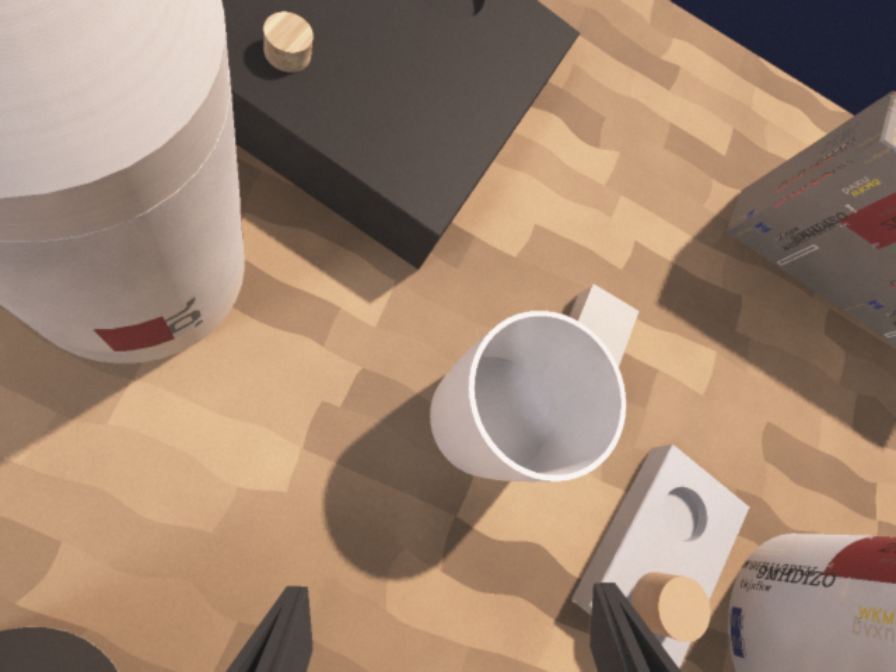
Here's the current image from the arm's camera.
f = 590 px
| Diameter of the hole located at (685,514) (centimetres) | 1.8 |
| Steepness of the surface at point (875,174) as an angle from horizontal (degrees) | 90 |
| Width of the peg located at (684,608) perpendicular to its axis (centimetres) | 1.8 |
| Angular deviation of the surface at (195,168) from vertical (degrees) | 1 |
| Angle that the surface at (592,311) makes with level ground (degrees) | 1 |
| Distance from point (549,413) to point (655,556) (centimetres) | 5.7 |
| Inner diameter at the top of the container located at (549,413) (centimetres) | 4.3 |
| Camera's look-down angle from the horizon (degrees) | 67 |
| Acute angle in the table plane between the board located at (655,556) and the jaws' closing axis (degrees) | 53 |
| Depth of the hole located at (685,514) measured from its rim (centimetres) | 0.5 |
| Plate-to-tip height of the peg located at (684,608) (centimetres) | 1.4 |
